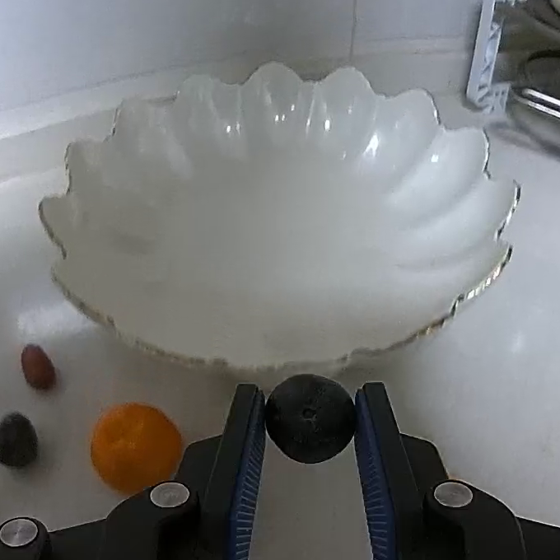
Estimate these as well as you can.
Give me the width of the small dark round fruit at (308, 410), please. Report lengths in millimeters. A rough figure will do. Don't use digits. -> Twenty-two millimetres
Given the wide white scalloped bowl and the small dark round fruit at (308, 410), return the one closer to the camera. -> The small dark round fruit
